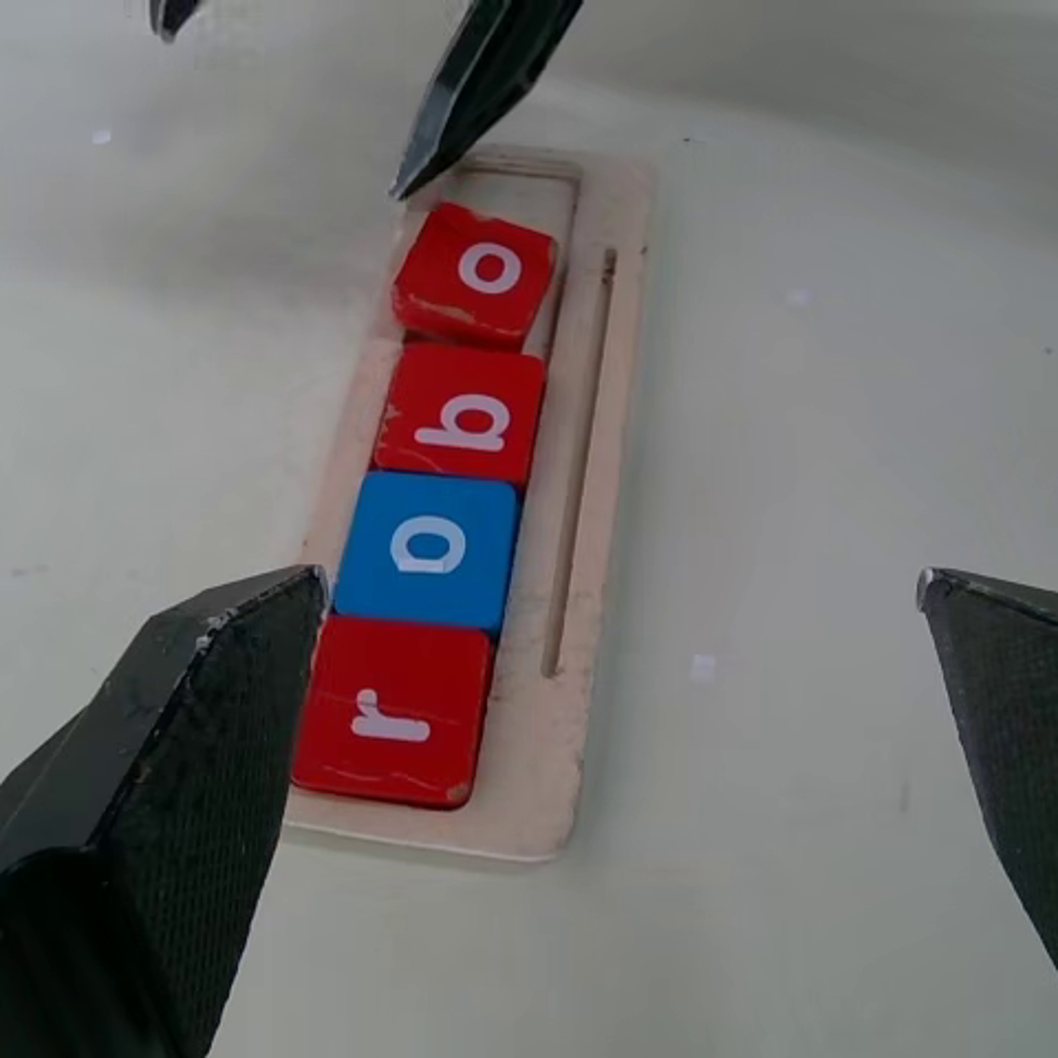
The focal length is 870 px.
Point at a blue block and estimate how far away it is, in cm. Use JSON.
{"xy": [426, 560], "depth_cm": 16.6}
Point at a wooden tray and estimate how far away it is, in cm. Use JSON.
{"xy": [587, 199], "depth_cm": 21.6}
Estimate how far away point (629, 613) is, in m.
0.171
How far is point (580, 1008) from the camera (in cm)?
14.1
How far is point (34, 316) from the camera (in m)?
0.201
